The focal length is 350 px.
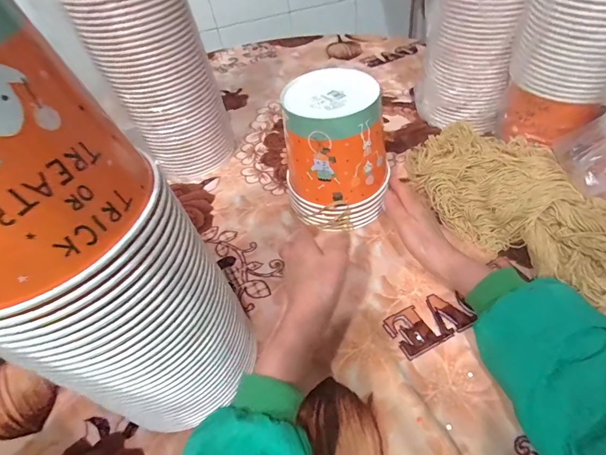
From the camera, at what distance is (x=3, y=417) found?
43.2 cm

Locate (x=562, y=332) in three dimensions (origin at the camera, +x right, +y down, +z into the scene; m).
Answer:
(0.247, 0.100, 0.310)

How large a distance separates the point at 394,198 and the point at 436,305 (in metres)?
0.156

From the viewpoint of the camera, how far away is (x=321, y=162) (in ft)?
1.550

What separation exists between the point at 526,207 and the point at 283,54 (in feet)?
2.702

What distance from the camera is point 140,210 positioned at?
9.65 inches

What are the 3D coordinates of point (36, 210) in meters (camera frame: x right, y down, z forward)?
(-0.133, -0.008, 0.194)

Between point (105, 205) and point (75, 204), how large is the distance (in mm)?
18

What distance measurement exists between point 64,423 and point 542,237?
60.8 cm

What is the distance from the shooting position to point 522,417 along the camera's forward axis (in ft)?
1.032

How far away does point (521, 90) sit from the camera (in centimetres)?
52.2

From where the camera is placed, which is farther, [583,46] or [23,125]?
[583,46]

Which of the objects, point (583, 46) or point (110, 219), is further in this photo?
point (583, 46)

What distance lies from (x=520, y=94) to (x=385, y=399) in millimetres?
492

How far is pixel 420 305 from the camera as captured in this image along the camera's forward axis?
0.443 m

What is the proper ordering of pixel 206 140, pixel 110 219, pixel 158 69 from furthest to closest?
pixel 206 140, pixel 158 69, pixel 110 219

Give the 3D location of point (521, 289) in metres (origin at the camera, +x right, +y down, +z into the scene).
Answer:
(0.229, 0.064, 0.345)

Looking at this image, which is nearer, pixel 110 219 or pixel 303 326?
pixel 110 219

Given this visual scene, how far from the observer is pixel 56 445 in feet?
1.310

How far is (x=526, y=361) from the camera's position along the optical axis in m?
0.326

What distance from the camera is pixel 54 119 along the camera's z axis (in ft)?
0.643

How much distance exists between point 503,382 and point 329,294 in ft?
0.668

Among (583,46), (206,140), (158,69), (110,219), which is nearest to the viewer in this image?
(110,219)
